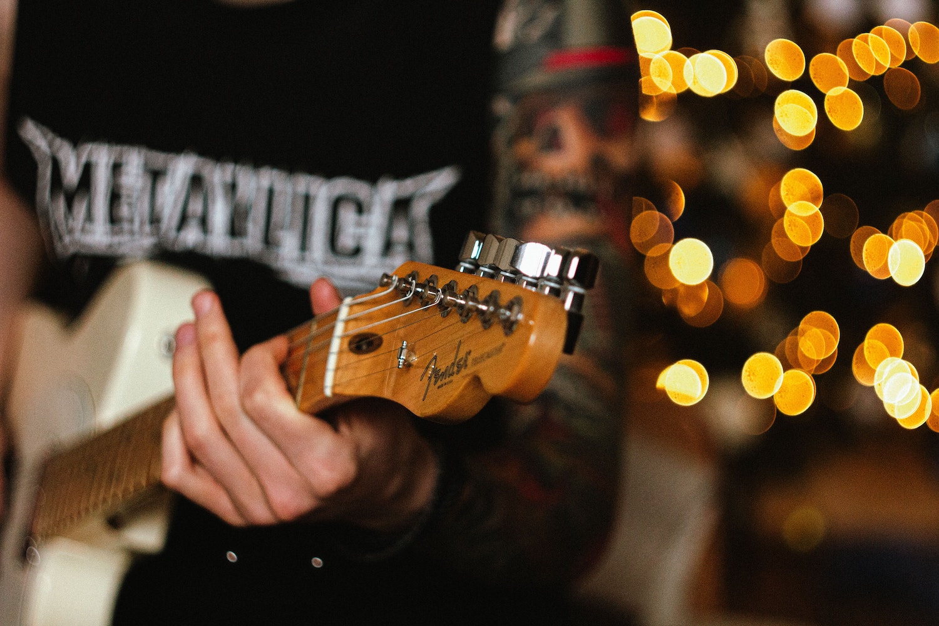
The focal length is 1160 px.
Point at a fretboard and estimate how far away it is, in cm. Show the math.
Position in the image: (136, 453)
Edges: (35, 513), (328, 335)
Size in pixels = √((328 − 35)² + (513 − 335)²) = 343 px
Real size ≈ 29.2 cm
Depth = focal length × real size ÷ size in pixels = 1160 × 29.2 ÷ 343 = 98.8 cm
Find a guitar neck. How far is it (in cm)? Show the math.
Position in the image: (345, 363)
Edges: (41, 487), (559, 303)
Size in pixels = √((559 − 41)² + (487 − 303)²) = 550 px
Real size ≈ 35.9 cm
Depth = focal length × real size ÷ size in pixels = 1160 × 35.9 ÷ 550 = 75.7 cm
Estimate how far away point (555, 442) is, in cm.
104.8
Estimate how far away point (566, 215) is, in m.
1.068
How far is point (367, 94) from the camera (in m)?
1.128
